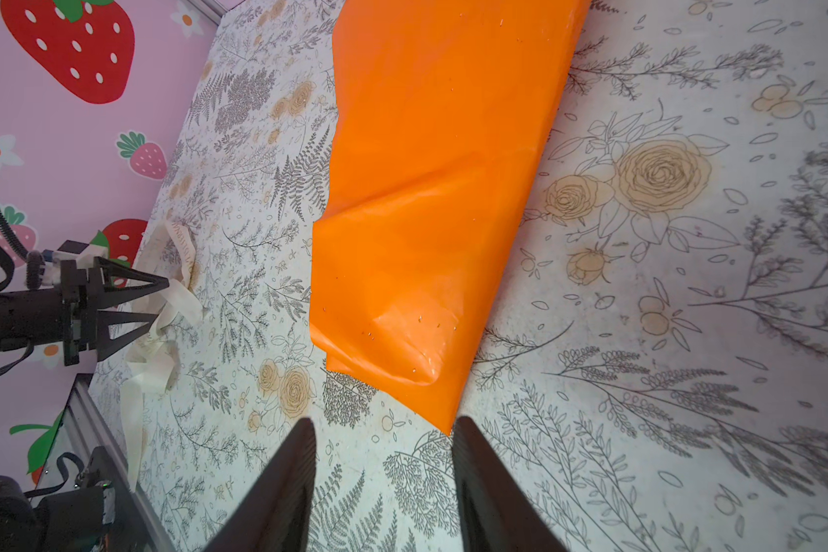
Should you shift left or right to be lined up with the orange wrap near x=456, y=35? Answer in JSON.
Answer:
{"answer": "right"}
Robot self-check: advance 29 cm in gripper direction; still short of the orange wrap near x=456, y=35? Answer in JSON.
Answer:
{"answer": false}
